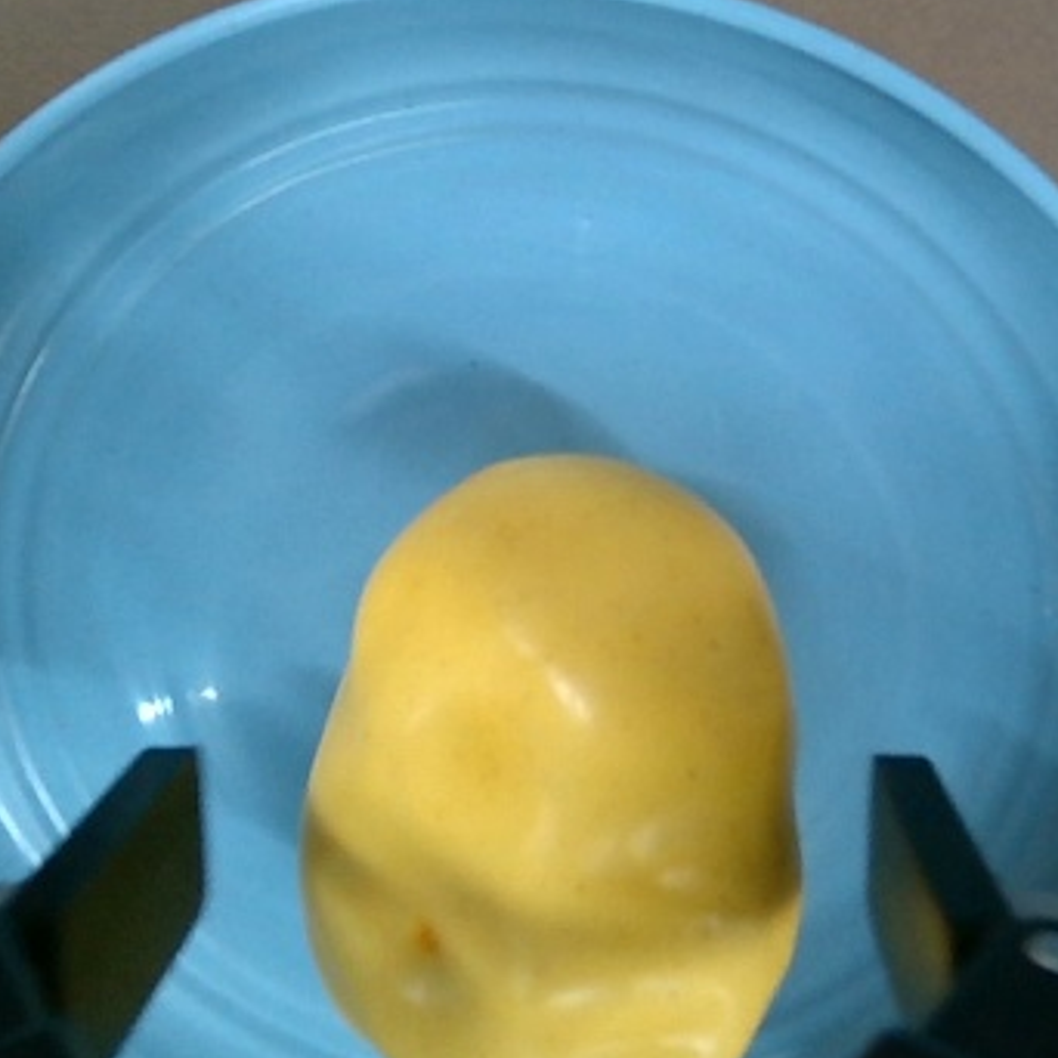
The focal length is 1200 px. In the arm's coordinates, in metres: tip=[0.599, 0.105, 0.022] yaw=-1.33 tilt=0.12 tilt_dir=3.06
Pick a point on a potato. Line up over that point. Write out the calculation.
Potato: pixel (558, 812)
Where the gripper would land: (547, 787)
Offset right in the image: about 0.004 m
Offset up in the image: about 0.017 m (as if seen from straight overhead; perspective puts the point's pixel below the landing spot)
Image right, in the arm's axes = (cos(yaw), sin(yaw)) = (cos(-1.33), sin(-1.33)) = (0.238, -0.971)
Image up, in the arm's axes = (-sin(yaw), cos(yaw)) = (0.971, 0.238)
Move = offset right * image right + offset up * image up = 0.004 * (0.238, -0.971) + 0.017 * (0.971, 0.238) = (0.017, 0.000) m
Goal = tip + move = (0.599, 0.105) + (0.017, 0.000) = (0.616, 0.105) m
Length of the move = sqrt(0.017^2 + 0.000^2) = 0.017 m
Lined up before the move (within 0.02 m)? 0.017 < 0.02, so yes
